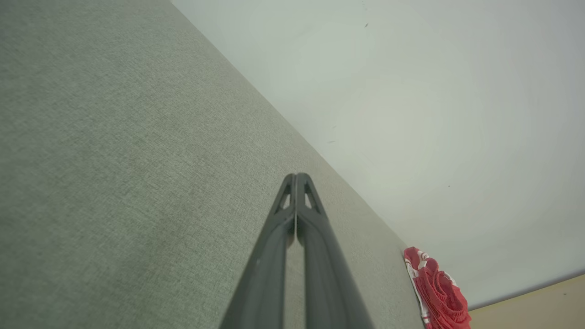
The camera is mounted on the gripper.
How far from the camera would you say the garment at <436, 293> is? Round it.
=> About 48 centimeters.
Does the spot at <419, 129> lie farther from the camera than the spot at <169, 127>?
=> Yes.
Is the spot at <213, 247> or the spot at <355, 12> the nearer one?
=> The spot at <213, 247>.
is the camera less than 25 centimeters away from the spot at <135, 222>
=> Yes.
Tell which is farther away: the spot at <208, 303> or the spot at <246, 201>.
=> The spot at <246, 201>.
